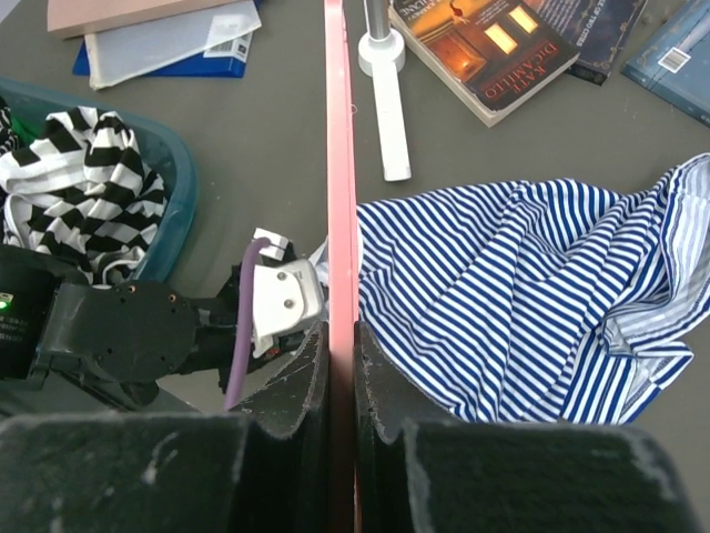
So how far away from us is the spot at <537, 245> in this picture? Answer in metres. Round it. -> 0.43
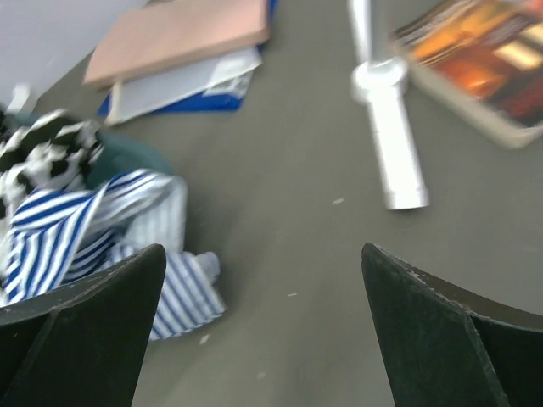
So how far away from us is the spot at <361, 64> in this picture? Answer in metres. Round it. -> 0.41
